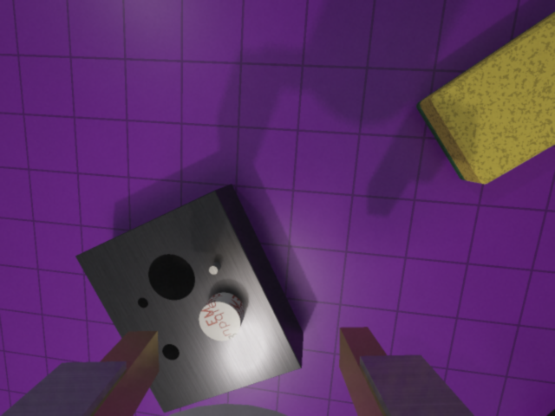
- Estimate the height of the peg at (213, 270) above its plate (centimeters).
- around 0.7 cm
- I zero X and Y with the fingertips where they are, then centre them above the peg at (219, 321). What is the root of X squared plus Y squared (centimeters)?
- around 2.6 cm
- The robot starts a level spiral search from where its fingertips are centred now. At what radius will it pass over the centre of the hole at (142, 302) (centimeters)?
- around 8.2 cm
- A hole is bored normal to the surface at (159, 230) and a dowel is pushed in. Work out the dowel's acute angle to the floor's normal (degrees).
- around 0 degrees
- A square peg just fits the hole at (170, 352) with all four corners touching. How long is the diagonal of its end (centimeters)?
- around 1.2 cm
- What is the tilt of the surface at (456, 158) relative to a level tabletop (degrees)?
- around 89 degrees
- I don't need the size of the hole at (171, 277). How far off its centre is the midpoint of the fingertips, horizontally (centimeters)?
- around 6.2 cm
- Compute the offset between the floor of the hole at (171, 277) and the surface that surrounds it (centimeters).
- around 3.4 cm
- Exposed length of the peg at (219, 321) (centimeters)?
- around 1.2 cm
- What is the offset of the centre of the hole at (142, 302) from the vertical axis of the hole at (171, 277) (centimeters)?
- around 2.8 cm
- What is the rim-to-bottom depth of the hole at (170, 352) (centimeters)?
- around 1.2 cm
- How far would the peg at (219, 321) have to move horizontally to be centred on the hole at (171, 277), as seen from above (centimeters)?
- around 4.1 cm
